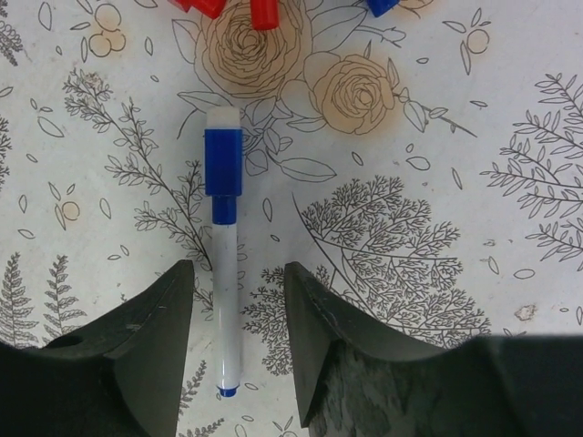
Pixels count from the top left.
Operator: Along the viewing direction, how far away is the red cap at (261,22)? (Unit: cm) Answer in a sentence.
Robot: Along the camera's viewing axis, the red cap at (261,22) is 12.8cm out.
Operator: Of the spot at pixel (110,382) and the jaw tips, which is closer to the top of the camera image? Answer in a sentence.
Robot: The jaw tips are closer to the top edge than the spot at pixel (110,382).
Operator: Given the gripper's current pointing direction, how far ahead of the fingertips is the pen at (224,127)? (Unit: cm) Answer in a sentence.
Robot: Measured along the approach axis, the fingertips are short of the pen at (224,127) by 2.8cm.
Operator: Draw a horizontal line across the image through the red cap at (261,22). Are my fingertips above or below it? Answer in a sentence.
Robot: The fingertips appear below the red cap at (261,22) in the image.
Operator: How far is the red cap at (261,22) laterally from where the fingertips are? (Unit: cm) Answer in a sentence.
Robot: The off-center distance of the red cap at (261,22) from the gripper centerline is 0.8cm right.
